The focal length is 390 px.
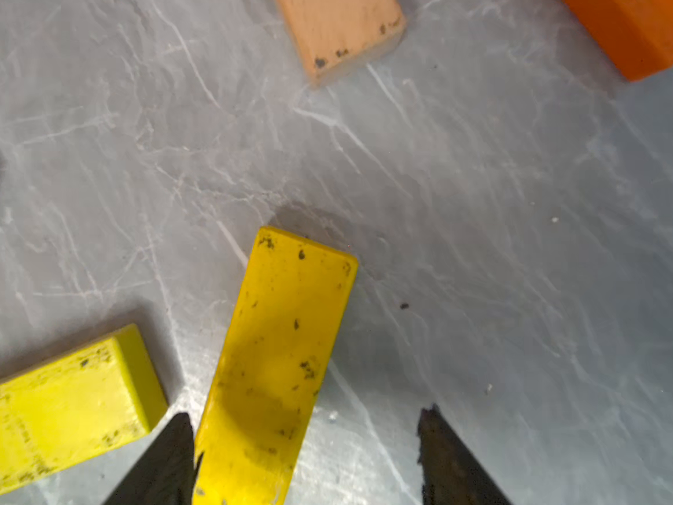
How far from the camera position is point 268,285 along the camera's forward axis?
0.359ft

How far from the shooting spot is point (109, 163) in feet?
0.39

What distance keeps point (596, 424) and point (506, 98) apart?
9.7 centimetres

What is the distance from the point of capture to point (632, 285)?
127 millimetres

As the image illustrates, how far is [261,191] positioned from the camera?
0.12m

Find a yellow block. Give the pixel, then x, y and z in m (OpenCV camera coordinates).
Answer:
[275, 384], at (-0.018, 0.034, 0.113)

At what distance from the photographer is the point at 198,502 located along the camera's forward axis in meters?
0.12

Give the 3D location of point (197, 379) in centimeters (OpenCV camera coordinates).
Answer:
(-4.5, 3.7, 12.7)

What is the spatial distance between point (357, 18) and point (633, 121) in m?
0.09

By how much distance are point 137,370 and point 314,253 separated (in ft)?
0.21

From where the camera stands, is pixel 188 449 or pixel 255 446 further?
pixel 255 446

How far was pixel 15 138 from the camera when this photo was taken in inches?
4.55

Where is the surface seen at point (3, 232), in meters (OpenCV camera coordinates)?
(-0.109, -0.006, 0.119)

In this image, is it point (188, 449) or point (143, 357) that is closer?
point (188, 449)

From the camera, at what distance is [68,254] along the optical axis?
12.0 centimetres

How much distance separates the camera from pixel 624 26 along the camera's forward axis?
0.11 metres

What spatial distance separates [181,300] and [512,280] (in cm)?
10.4
